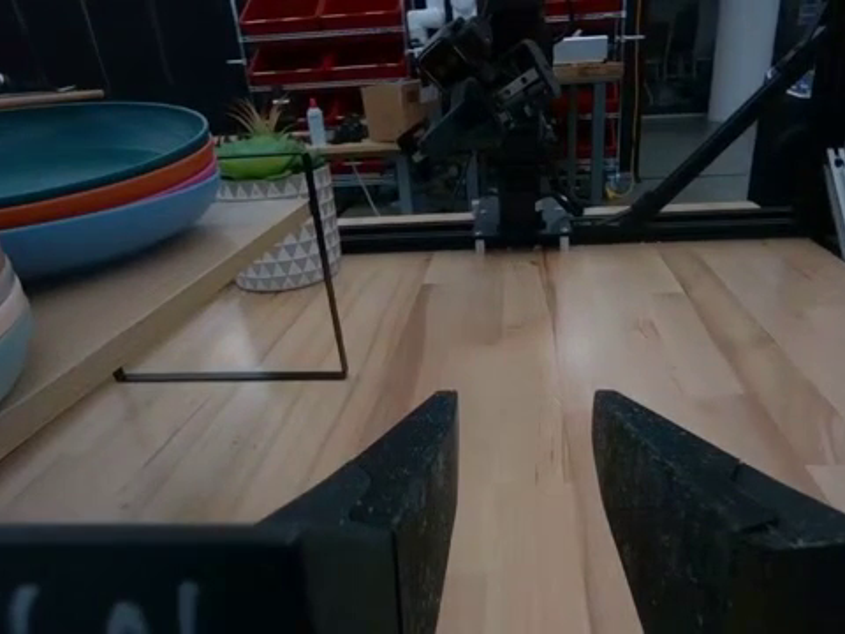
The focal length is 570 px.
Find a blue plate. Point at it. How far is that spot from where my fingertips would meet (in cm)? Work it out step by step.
Where the fingertips would meet: pixel (535, 423), depth ≈ 11.0 cm
Blue plate: pixel (78, 243), depth ≈ 25.1 cm
Forward = object depth − fingertip depth = 25.1 − 11.0 = 14.1 cm
Right of the fingertips ≈ -19.0 cm
Down from the fingertips ≈ -5.4 cm
Distance = √(forward² + right² + down²) = √(14.1² + (-19.0)² + (-5.4)²) = 24.3 cm
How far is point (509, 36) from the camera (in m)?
0.564
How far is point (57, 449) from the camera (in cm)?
39.2
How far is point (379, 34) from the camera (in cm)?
346.4
